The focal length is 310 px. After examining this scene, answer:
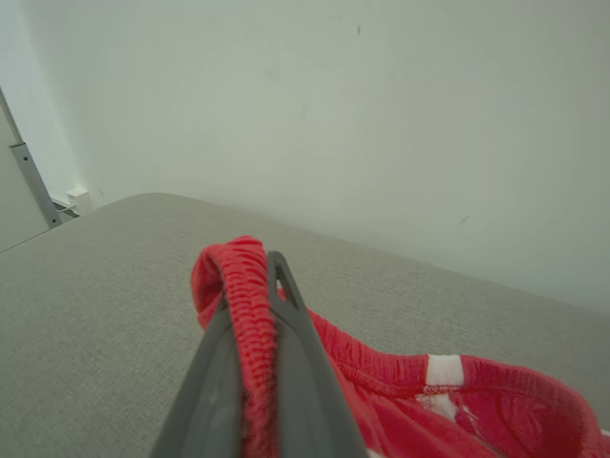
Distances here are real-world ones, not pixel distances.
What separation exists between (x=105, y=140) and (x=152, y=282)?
0.679 m

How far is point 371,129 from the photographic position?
0.489 m

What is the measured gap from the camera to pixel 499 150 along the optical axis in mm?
426

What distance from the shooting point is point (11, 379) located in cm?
22.7

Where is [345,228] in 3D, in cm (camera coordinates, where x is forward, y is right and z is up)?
(57.5, 7.1, 0.1)

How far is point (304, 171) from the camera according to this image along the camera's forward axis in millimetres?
569

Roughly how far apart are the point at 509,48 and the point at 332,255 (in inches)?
12.16

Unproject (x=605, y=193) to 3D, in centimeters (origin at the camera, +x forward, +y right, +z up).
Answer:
(39.2, 35.3, 4.1)

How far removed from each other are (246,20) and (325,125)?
209 mm

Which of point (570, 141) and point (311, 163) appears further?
point (311, 163)

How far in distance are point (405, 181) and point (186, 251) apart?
0.337 m

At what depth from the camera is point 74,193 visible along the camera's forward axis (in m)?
0.999

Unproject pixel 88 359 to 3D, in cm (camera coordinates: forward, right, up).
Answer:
(24.2, -18.8, -11.2)

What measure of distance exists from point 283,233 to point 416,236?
223 millimetres

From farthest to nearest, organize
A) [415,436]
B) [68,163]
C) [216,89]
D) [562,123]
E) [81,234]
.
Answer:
1. [68,163]
2. [216,89]
3. [81,234]
4. [562,123]
5. [415,436]

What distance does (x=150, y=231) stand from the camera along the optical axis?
0.447 m

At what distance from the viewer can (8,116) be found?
817 mm

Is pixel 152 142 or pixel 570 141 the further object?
pixel 152 142

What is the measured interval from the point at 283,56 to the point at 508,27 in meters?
0.296

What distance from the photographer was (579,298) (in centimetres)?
44.6

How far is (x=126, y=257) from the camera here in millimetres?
381

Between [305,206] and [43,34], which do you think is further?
[43,34]

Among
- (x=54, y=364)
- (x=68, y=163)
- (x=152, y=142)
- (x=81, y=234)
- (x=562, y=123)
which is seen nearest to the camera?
(x=54, y=364)
